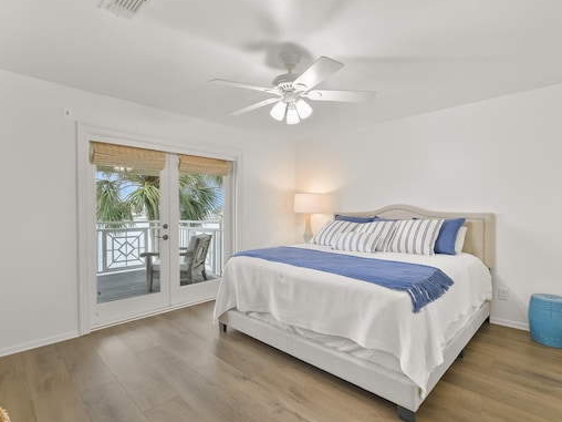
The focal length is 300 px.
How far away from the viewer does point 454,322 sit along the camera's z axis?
2096 millimetres

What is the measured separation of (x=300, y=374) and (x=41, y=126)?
9.97 feet

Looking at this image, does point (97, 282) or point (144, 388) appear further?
point (97, 282)

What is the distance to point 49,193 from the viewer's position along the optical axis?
9.04 ft

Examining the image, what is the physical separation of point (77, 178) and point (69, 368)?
1651 millimetres

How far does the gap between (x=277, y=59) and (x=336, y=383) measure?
2.40m

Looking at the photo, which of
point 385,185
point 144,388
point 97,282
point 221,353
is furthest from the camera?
point 385,185

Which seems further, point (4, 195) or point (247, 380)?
point (4, 195)

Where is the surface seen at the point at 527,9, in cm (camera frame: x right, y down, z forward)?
(143, -117, 171)

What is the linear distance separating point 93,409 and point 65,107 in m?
2.53

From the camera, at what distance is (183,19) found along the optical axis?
1.85 meters

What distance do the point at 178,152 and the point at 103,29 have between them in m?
1.73

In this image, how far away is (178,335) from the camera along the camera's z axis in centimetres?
289

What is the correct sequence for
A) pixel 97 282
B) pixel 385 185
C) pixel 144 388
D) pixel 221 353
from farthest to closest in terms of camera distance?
pixel 385 185, pixel 97 282, pixel 221 353, pixel 144 388

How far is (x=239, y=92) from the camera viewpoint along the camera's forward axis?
2976mm

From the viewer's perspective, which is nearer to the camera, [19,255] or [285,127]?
[19,255]

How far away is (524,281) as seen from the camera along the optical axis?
114 inches

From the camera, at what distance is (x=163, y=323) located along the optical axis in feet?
10.4

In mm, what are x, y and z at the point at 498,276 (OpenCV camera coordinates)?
(2250, 674, 3041)

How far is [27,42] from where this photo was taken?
6.95ft

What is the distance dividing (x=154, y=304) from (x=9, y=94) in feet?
7.89

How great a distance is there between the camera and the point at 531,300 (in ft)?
8.72

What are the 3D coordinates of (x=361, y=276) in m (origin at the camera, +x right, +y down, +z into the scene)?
(0.55, 0.44, 2.01)
